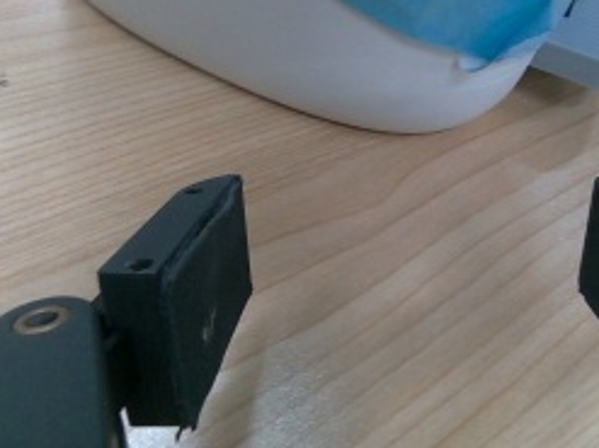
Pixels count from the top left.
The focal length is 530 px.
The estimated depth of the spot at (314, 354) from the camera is 12.4 centimeters.
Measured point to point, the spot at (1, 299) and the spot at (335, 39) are 9.9 centimeters apart.
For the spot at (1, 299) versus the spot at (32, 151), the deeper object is the spot at (32, 151).
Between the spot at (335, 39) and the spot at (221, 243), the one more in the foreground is the spot at (221, 243).
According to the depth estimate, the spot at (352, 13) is 12.6 centimeters from the camera.
